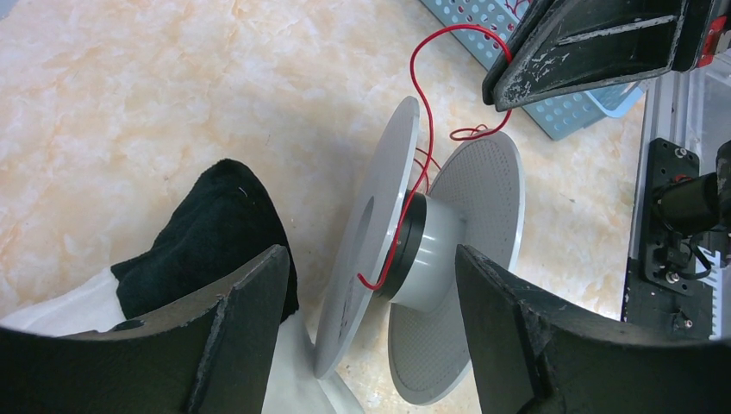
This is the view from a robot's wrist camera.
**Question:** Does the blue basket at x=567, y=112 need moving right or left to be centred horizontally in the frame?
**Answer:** left

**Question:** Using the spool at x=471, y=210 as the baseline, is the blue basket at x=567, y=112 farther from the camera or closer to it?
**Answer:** farther

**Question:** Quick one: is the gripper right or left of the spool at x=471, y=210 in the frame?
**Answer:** left

